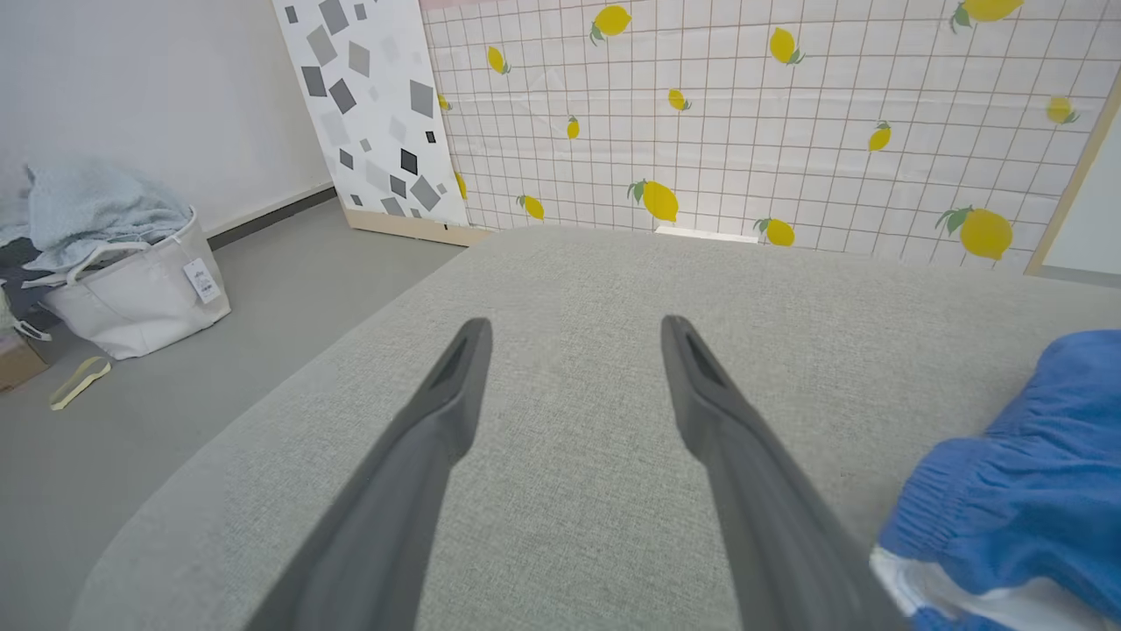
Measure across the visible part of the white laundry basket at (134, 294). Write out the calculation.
True size ≈ 26.9 cm
Edge pixels: (113, 244), (158, 348)
Size in the image = √((158 − 113)² + (348 − 244)²) = 113 px
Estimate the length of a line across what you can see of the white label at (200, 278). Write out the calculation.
True size ≈ 10.8 cm
Edge pixels: (190, 262), (213, 299)
Size in the image = √((213 − 190)² + (299 − 262)²) = 44 px
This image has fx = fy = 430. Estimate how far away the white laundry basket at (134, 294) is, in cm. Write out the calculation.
Distance from the camera = focal length × true size / size in the image = 430 × 26.9 / 113 = 102.4 cm
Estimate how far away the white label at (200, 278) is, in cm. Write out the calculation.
Distance from the camera = focal length × true size / size in the image = 430 × 10.8 / 44 = 105.5 cm
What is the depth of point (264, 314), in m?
1.155
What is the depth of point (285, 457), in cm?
28.0
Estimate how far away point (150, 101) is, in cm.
129.4
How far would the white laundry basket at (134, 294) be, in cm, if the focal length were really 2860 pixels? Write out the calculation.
Distance from the camera = focal length × true size / size in the image = 2860 × 26.9 / 113 = 680.8 cm
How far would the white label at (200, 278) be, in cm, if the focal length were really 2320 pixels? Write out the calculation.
Distance from the camera = focal length × true size / size in the image = 2320 × 10.8 / 44 = 569.5 cm
